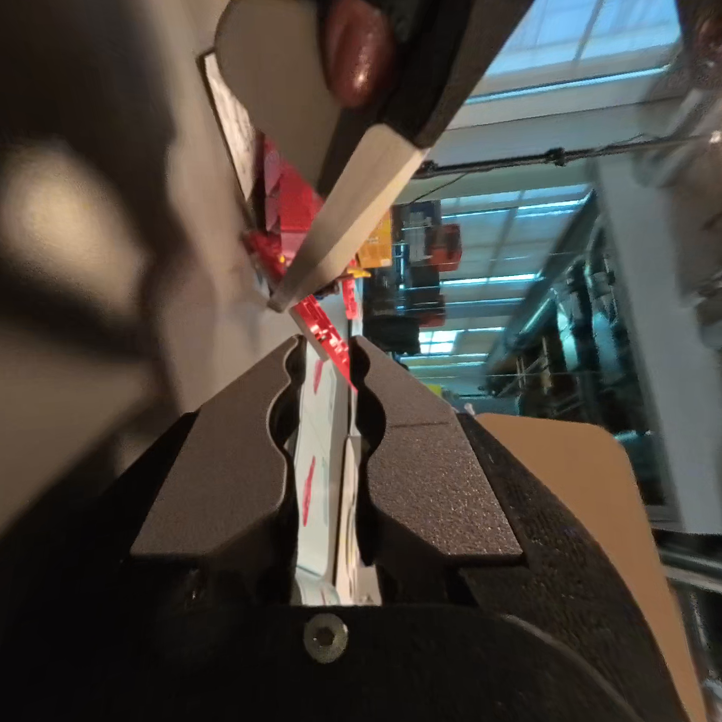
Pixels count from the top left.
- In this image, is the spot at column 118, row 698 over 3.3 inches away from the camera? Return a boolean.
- False
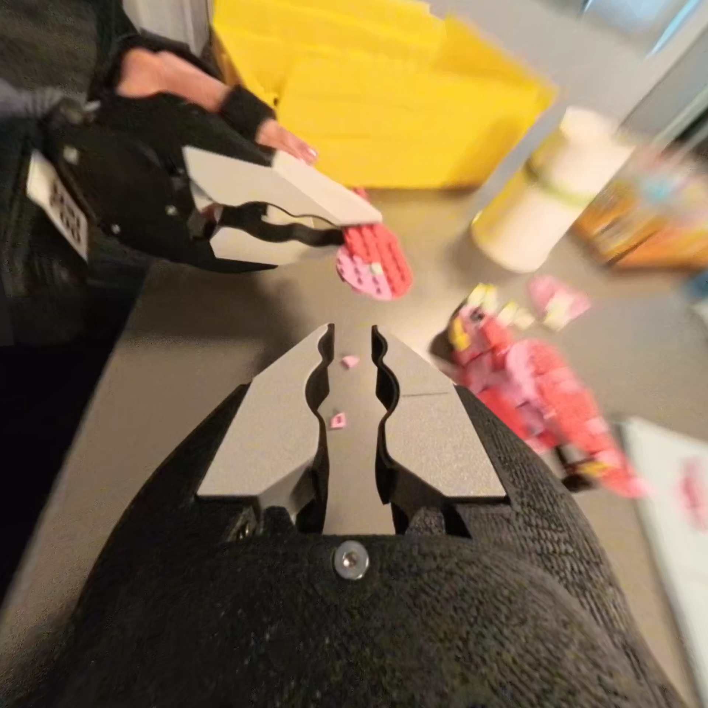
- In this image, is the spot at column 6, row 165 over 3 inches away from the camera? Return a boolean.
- True
